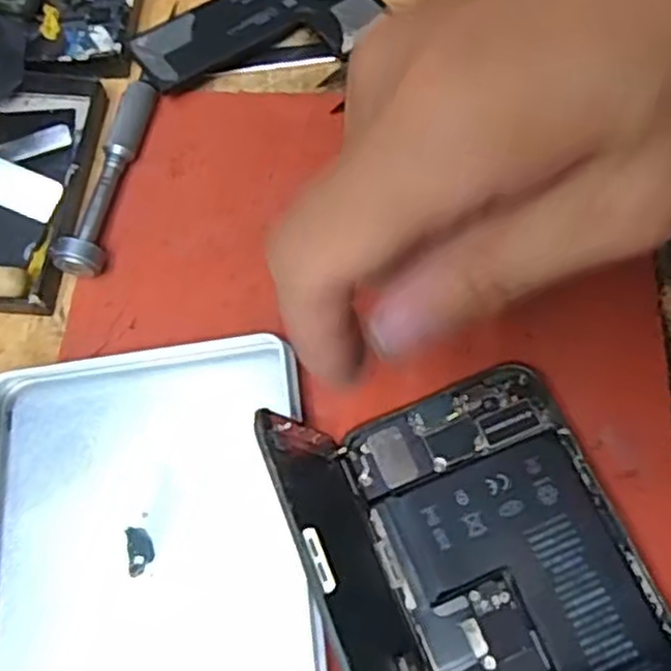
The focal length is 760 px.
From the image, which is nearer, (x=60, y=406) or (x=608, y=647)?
(x=608, y=647)

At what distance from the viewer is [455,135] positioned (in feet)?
0.45

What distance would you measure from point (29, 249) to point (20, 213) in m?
0.01

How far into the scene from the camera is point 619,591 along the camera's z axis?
22.6cm

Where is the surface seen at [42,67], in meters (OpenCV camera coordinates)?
(-0.118, -0.108, 0.298)

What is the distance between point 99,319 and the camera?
0.27 metres

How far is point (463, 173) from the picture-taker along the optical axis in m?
0.14

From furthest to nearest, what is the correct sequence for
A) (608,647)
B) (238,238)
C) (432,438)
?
(238,238) > (432,438) > (608,647)

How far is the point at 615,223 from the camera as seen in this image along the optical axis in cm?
15.5

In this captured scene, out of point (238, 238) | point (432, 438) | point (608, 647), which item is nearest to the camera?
point (608, 647)

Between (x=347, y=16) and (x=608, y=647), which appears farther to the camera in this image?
(x=347, y=16)

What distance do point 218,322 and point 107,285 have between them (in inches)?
1.78

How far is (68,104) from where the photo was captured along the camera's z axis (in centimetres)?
30.5

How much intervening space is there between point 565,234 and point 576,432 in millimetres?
106

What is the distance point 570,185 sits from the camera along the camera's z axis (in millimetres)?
151

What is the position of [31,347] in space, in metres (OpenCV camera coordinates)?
(-0.109, 0.004, 0.276)

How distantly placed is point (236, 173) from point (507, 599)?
17.3 cm

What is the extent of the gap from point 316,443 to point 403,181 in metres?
0.12

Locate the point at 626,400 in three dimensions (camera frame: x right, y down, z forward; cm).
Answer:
(9.4, 2.1, 25.0)

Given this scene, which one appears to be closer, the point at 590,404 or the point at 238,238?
the point at 590,404

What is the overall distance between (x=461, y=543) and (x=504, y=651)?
30 mm

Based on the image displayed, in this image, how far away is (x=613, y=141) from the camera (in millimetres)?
145

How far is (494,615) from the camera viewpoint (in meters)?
0.23
